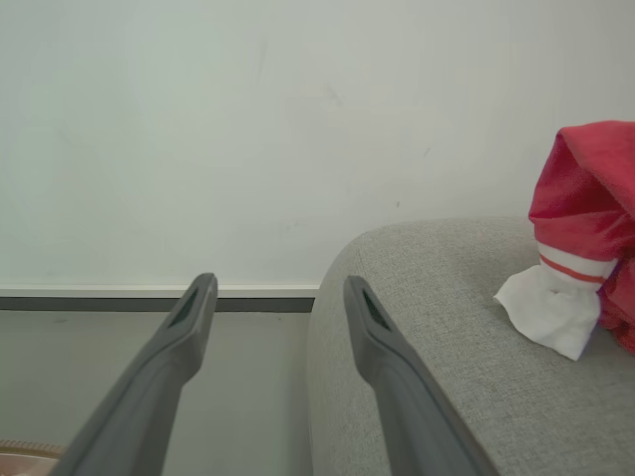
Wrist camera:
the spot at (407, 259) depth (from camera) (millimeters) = 290
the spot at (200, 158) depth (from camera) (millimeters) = 523
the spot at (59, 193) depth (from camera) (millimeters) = 519
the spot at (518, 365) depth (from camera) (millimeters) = 184
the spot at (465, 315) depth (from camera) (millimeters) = 221
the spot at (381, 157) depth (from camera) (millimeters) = 556
